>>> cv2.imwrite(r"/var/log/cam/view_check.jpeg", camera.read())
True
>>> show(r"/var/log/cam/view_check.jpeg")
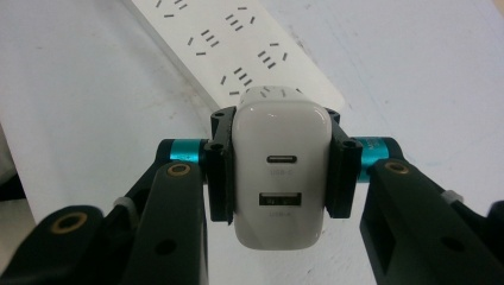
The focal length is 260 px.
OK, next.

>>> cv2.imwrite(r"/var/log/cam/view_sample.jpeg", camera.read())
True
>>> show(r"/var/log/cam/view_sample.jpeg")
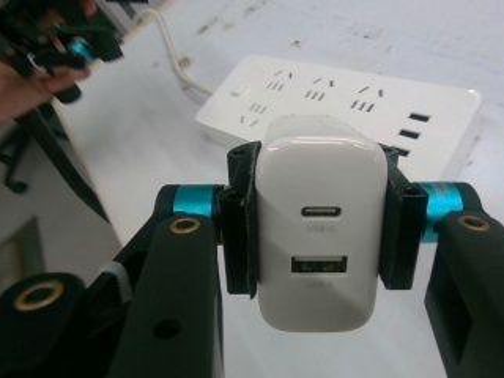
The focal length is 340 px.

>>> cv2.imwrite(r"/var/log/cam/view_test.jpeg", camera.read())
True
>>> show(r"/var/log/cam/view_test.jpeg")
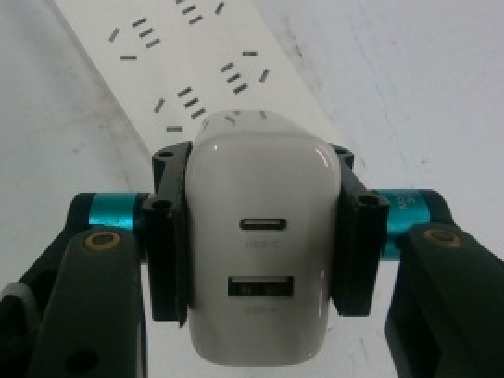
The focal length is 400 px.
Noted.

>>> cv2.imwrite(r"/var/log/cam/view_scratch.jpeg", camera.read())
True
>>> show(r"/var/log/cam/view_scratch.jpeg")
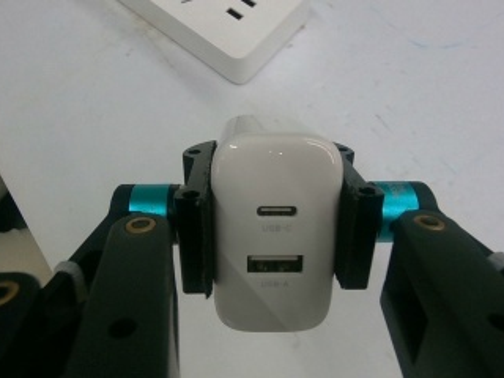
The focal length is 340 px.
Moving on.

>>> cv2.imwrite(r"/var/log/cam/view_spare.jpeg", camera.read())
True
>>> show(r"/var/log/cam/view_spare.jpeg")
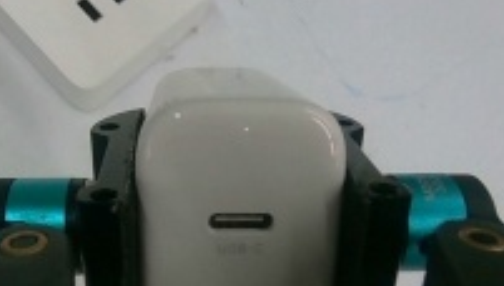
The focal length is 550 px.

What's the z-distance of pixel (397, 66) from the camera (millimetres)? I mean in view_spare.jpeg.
315 millimetres.
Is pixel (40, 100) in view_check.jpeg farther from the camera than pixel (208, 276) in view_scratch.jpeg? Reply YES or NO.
YES.
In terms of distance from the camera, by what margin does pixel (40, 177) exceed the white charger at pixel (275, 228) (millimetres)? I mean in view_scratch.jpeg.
132 millimetres.
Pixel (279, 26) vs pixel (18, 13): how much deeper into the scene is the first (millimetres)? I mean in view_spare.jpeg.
71 millimetres.
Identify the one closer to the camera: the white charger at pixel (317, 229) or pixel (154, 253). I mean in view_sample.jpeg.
Pixel (154, 253).
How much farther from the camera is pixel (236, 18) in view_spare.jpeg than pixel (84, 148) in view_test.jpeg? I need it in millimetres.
80 millimetres.
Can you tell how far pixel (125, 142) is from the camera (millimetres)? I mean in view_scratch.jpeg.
236 millimetres.
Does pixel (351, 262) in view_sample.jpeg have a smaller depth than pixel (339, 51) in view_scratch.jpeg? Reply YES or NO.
YES.
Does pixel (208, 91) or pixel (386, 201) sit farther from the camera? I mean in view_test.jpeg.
Pixel (208, 91).
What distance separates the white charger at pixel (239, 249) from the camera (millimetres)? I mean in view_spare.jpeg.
93 millimetres.
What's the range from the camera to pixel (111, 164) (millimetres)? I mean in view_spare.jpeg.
95 millimetres.
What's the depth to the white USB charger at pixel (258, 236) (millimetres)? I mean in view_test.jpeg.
92 millimetres.
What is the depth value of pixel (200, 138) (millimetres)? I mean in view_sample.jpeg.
346 millimetres.
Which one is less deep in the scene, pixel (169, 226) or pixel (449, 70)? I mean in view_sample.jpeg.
Pixel (169, 226).
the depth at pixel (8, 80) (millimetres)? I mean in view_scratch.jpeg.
249 millimetres.
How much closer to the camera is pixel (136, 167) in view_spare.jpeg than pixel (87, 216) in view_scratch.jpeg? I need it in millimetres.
128 millimetres.
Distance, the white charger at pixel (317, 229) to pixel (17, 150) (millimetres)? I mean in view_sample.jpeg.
2530 millimetres.
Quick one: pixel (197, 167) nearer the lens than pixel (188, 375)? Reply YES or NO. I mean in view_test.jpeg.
YES.
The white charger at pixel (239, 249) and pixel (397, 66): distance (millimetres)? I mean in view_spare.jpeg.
243 millimetres.
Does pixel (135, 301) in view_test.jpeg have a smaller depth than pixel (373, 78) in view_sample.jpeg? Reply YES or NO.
YES.
